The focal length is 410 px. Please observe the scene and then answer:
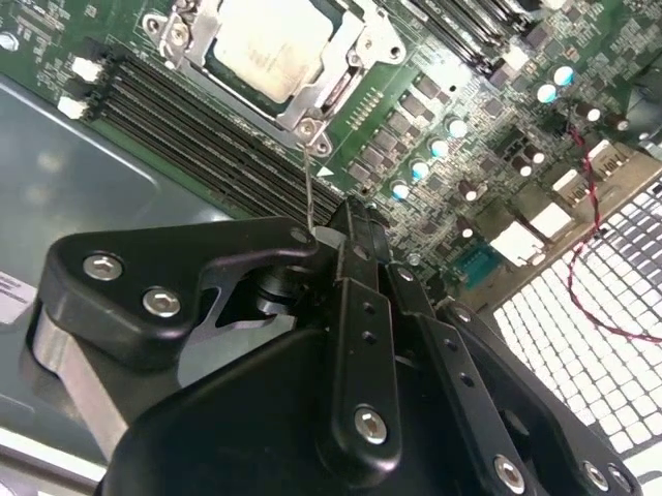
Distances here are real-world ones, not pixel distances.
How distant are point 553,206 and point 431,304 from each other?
11.1 centimetres

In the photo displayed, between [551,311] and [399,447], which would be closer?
[399,447]

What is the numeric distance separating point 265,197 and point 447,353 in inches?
6.13

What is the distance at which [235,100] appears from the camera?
19.6cm

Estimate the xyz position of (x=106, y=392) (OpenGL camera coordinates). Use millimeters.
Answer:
(-34, -22, -62)

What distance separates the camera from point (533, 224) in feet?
0.643

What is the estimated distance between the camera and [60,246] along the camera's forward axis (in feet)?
0.227

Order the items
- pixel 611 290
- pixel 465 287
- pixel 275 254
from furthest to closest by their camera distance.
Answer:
1. pixel 465 287
2. pixel 611 290
3. pixel 275 254

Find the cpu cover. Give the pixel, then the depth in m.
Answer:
[333,87], 0.188 m

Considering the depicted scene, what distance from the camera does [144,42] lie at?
186 mm

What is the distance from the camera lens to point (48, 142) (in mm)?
190

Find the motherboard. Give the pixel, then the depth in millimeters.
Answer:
(445, 115), 198 millimeters

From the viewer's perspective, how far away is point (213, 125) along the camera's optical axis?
0.204 metres

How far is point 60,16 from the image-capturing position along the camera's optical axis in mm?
182

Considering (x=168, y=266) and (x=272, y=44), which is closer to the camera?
(x=168, y=266)

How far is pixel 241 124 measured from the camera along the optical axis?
0.203 m

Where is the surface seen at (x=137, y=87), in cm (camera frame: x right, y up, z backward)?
(-9.1, 7.6, -19.4)

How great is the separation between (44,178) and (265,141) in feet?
0.330

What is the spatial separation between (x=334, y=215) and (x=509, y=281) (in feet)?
0.365

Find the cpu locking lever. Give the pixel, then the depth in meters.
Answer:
(308, 176), 0.213 meters
